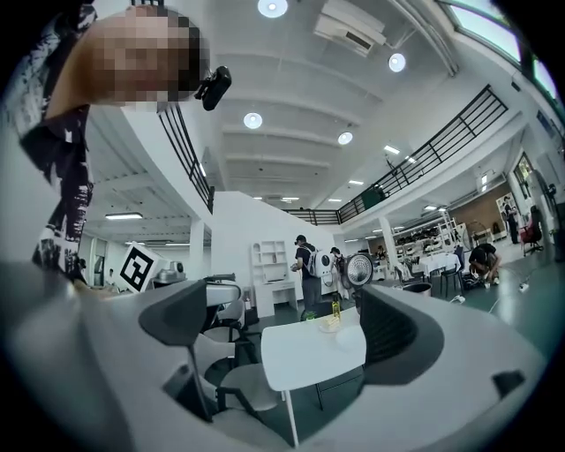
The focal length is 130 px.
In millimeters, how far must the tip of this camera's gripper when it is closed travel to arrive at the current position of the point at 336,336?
806

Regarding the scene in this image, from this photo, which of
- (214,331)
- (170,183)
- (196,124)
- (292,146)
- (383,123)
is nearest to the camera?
(214,331)

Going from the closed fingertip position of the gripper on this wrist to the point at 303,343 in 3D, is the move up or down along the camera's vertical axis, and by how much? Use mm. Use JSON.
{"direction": "down", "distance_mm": 633}

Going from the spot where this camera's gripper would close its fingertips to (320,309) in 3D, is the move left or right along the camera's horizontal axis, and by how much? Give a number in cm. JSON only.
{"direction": "right", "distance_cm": 37.7}

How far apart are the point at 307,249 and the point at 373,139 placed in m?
5.477

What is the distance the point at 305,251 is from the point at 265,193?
673.7 cm

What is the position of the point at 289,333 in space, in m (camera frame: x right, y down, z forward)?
(0.048, 0.743, 0.730)

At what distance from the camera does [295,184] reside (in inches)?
315.95

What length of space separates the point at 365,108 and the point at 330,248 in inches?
220.79

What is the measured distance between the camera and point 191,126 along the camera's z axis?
231.2 cm

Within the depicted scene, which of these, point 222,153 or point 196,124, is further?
point 222,153

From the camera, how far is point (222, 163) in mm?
4981

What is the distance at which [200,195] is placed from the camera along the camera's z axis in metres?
3.209

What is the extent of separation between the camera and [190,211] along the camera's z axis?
2333mm

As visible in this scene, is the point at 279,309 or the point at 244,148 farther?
the point at 244,148

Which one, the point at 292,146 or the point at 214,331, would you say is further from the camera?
the point at 292,146

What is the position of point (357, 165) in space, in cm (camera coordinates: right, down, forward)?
(353.0, -263.1, 549.5)

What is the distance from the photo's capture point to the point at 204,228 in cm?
324.4

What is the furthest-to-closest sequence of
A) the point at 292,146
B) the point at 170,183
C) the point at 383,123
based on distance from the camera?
the point at 292,146 → the point at 383,123 → the point at 170,183

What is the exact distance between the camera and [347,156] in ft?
19.014

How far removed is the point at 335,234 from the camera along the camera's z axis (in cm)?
627.6

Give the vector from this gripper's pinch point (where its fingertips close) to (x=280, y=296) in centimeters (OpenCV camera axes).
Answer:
(-3.8, 206.1, 336.3)

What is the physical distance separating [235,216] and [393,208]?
5182 millimetres

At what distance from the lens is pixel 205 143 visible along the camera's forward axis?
11.269ft

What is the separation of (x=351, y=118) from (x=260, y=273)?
6551mm

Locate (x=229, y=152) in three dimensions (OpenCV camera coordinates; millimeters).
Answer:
(-2387, -3135, 5395)

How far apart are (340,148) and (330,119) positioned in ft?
5.838
